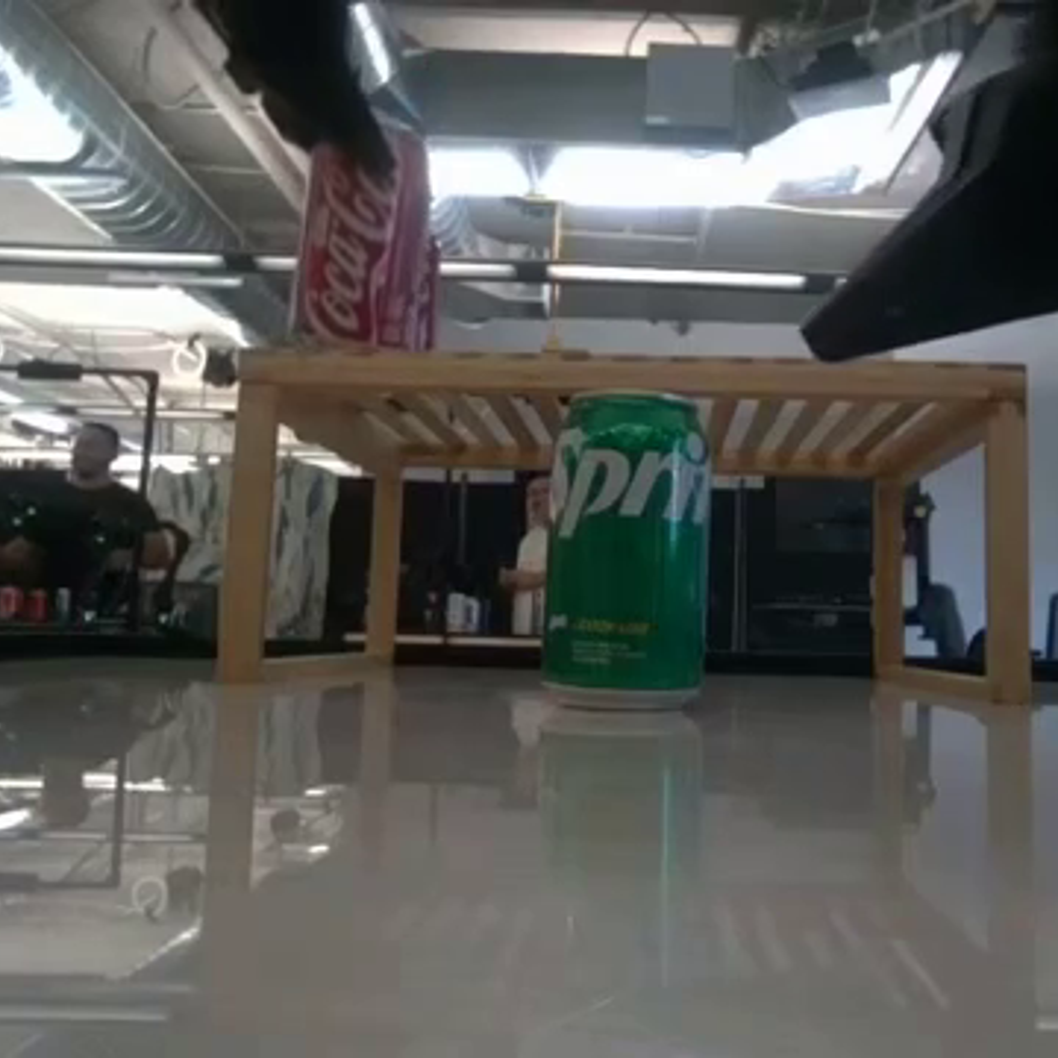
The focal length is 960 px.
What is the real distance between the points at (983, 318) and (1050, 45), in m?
0.082
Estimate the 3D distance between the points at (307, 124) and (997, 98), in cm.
44.8
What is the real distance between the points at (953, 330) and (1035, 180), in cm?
3.8
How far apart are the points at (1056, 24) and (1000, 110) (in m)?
0.052
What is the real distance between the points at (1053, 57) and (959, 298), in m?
0.079
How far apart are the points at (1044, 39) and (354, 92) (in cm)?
35.5
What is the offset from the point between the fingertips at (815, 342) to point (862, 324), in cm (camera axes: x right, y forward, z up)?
1.0, -0.9, 0.3
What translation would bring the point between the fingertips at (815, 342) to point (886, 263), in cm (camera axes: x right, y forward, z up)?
1.4, -1.6, 1.6
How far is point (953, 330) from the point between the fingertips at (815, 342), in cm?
3.5
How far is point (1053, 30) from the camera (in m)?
0.251
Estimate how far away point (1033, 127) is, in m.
0.214
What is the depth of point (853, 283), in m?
0.244
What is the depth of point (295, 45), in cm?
47.2
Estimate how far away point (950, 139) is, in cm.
25.5
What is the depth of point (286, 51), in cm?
47.1
